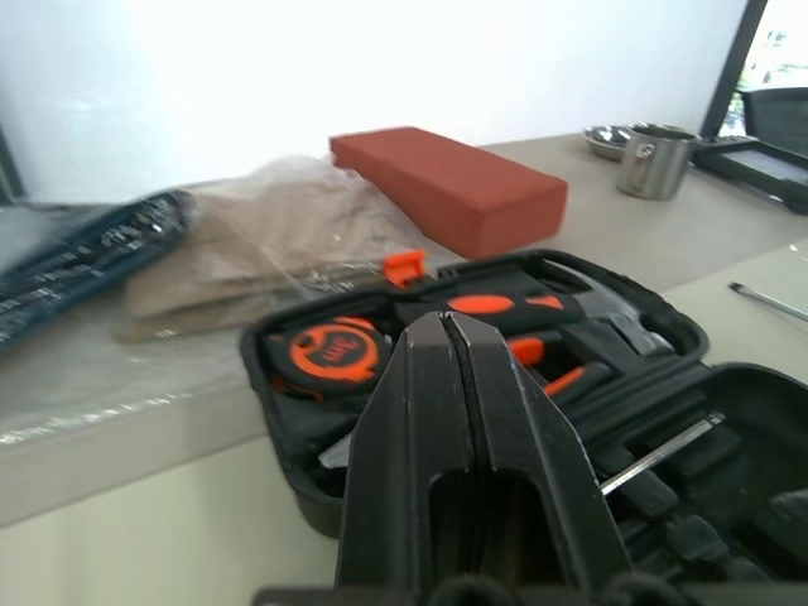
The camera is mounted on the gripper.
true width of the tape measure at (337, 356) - 5.9 centimetres
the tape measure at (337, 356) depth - 25.3 centimetres
